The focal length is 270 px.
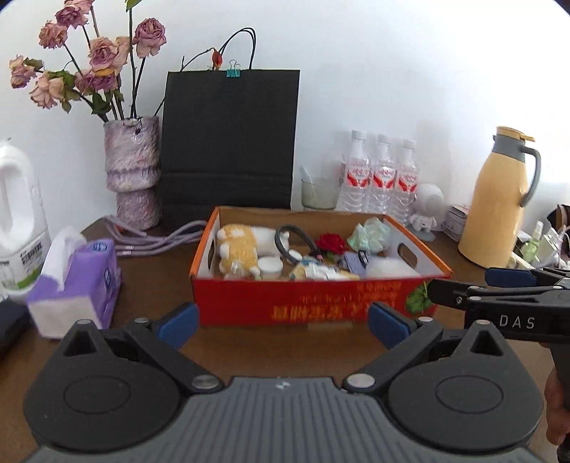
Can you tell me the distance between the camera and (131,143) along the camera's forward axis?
0.427 metres

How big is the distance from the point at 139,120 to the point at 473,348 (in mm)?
552

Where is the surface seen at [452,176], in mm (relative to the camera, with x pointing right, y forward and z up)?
(455, 602, 168)

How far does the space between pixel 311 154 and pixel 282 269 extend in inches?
11.41

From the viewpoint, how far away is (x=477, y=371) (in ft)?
0.169

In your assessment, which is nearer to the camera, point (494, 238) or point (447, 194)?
point (494, 238)

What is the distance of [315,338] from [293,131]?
1.104 feet

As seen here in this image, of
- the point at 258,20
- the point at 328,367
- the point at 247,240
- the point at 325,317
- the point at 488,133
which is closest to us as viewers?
the point at 328,367

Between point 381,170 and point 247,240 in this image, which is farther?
point 381,170

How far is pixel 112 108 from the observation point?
0.390 m

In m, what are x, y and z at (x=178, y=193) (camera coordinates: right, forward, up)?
(-0.203, 0.479, 0.086)

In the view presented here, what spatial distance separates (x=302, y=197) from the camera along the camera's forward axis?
1.857 ft

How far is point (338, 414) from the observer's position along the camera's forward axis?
4.7cm

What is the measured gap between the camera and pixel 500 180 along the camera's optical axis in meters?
0.409

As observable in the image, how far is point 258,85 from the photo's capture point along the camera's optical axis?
41.2cm

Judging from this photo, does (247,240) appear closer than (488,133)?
Yes

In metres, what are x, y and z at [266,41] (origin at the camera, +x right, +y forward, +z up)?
(-0.038, 0.459, 0.424)

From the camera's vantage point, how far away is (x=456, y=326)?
0.306 meters

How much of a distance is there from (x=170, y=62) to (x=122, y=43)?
18.5 centimetres

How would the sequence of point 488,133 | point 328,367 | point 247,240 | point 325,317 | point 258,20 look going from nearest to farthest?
1. point 328,367
2. point 325,317
3. point 247,240
4. point 258,20
5. point 488,133

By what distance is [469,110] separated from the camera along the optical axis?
0.524 m

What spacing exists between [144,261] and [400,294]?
15.51 inches

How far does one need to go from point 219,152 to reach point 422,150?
47.9cm
